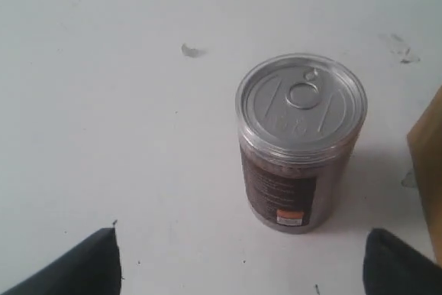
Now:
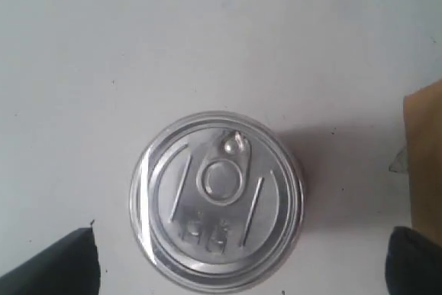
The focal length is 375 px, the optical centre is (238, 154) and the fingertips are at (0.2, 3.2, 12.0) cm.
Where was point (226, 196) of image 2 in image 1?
[306, 103]
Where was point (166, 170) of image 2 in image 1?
[261, 89]
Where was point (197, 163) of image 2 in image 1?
[284, 84]
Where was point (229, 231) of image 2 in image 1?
[308, 124]
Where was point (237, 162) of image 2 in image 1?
[315, 84]
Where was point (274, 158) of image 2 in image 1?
[342, 83]
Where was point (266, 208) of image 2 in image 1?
[336, 110]
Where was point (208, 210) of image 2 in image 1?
[292, 112]
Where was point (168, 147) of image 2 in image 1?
[259, 79]
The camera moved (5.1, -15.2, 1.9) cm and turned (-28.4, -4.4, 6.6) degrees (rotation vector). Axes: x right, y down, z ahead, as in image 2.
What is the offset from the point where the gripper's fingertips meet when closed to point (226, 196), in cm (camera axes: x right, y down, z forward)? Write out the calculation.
Same point in image 1: (306, 103)
Lens distortion: small
Corrected for the turn = (306, 103) rotated by (28.4, 4.4, -6.6) degrees = (336, -136)
Shift in y = -136 - 196 = -332 px
Pixels from centre = -136 - 154 = -290 px
Depth = (focal length × move down - pixels from centre × move ahead) / shift = (375 × (-15.2) - (-290) × 1.9) / (-332) = (-5700 - (-551)) / (-332) = -5149 / (-332) = 15.5 cm
Right of the camera = (x - centre x) × depth / focal length = (226 - 238) × 15.5 / 375 = -0.5 cm
Down from the camera = (y - centre y) × depth / focal length = (196 - 154) × 15.5 / 375 = 1.7 cm
Offset = (right, down, depth) - fingertips = (-0.5, 1.7, 15.5) - (0.2, 3.2, 12.0) = (-0.7, -1.5, 3.5) cm
Between the fingers? no
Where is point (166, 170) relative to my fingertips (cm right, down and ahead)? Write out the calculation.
Same point in image 1: (261, 89)
Lens distortion: small
Corrected for the turn = (261, 89) rotated by (28.4, 4.4, -6.6) degrees = (278, -148)
Shift in y = -148 - 170 = -318 px
Pixels from centre = -148 - 154 = -302 px
Depth = (focal length × move down - pixels from centre × move ahead) / shift = (375 × (-15.2) - (-302) × 1.9) / (-318) = (-5700 - (-573.8)) / (-318) = -5126.2 / (-318) = 16.1 cm
Right of the camera = (x - centre x) × depth / focal length = (166 - 238) × 16.1 / 375 = -3.1 cm
Down from the camera = (y - centre y) × depth / focal length = (170 - 154) × 16.1 / 375 = 0.7 cm
Offset = (right, down, depth) - fingertips = (-3.1, 0.7, 16.1) - (0.2, 3.2, 12.0) = (-3.3, -2.5, 4.1) cm
Between the fingers? no
